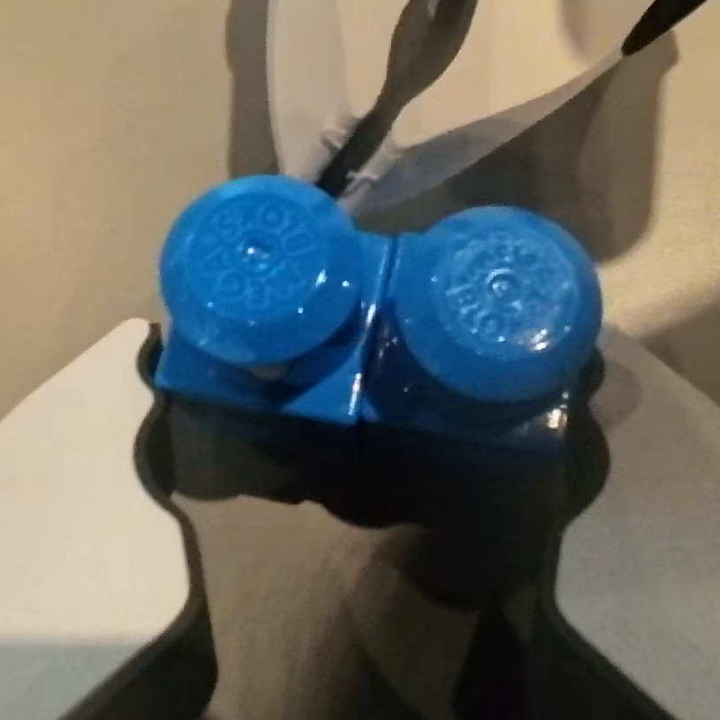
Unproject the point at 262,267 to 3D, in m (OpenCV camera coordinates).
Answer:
(-0.013, -0.012, 0.093)

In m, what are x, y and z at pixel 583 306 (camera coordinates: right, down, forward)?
(0.029, -0.007, 0.091)

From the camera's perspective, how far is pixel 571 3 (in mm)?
109

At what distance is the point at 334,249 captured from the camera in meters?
0.095

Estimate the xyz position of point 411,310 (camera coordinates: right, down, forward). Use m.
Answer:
(0.007, -0.007, 0.093)

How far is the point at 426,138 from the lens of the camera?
0.370 feet

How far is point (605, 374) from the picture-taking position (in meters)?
0.108

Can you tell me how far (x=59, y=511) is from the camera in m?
0.083

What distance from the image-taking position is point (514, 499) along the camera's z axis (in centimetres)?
13.8

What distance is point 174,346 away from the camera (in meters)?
0.107

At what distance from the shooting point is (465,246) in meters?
0.093

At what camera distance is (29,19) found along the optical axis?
17.3 cm
